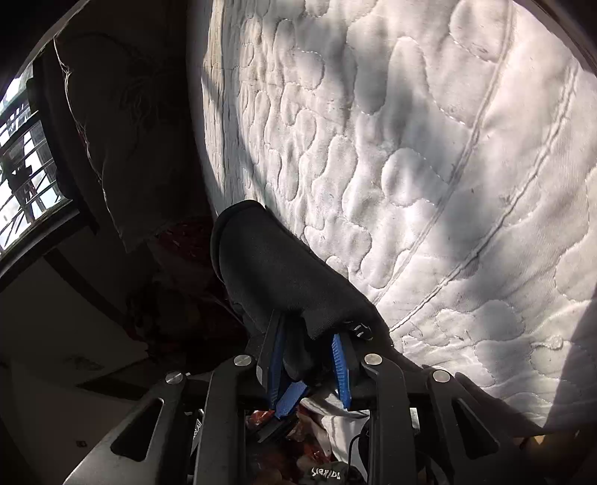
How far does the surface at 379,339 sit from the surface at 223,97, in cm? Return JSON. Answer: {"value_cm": 16.9}
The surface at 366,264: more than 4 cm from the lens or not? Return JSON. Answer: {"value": true}
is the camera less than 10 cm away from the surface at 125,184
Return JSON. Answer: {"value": false}
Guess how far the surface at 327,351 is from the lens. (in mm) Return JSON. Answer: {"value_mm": 105}
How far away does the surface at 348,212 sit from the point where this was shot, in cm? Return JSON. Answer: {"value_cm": 8.1}
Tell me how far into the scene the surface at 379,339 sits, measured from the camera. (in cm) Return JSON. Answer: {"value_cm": 9.0}
